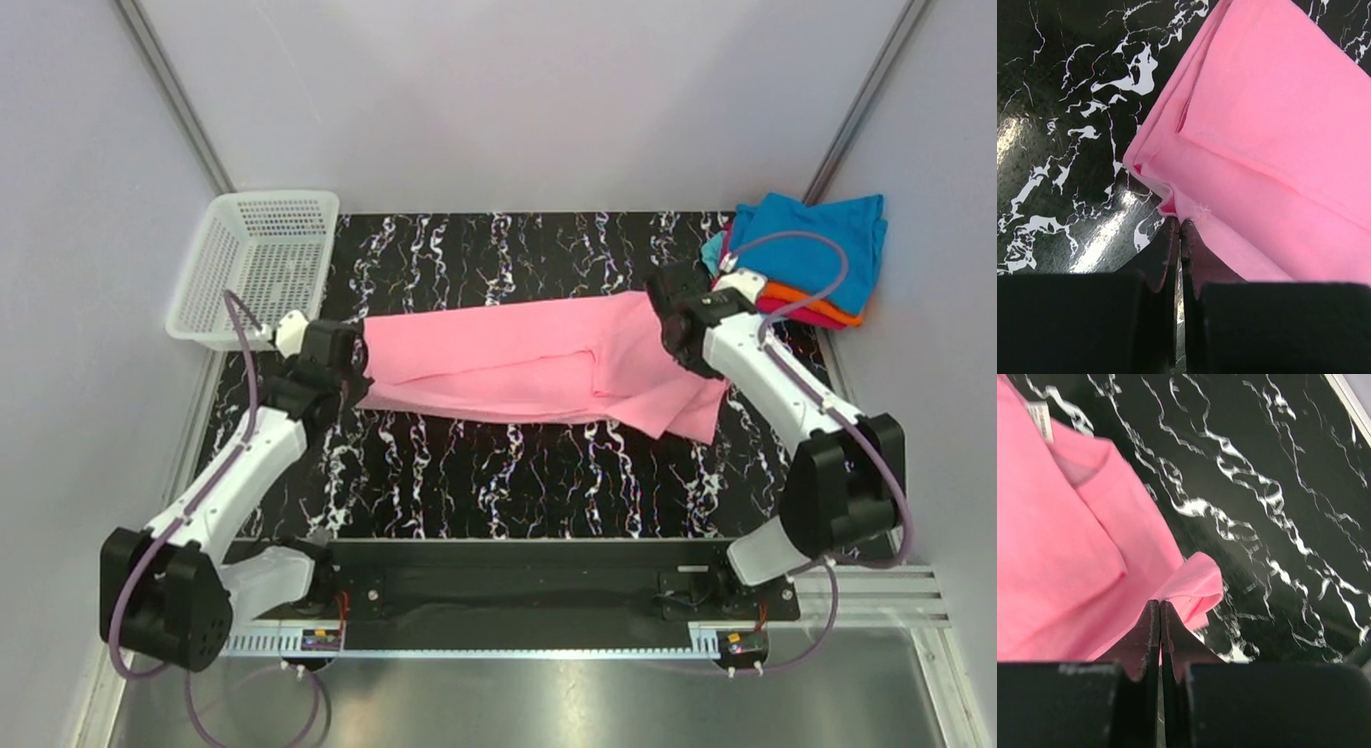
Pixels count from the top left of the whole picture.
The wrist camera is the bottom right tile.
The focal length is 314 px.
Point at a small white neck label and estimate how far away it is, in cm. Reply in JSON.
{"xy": [1041, 420], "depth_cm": 24.9}
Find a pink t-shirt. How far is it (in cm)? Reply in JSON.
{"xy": [1008, 533], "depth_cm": 24.8}
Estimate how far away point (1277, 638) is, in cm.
31.4
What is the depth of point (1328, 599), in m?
0.32
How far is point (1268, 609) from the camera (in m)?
0.31
